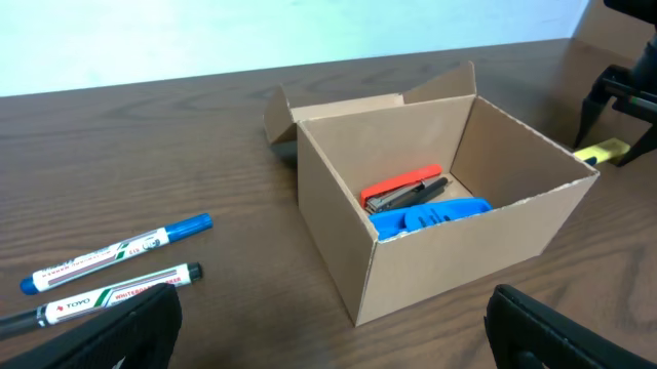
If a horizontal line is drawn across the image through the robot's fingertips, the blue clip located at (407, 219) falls above it.
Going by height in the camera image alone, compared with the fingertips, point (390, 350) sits lower.
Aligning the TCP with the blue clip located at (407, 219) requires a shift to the right.
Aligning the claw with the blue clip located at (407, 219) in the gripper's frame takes 0.066 m to the right and 0.082 m down.
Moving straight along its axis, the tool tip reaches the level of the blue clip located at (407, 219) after 0.176 m.
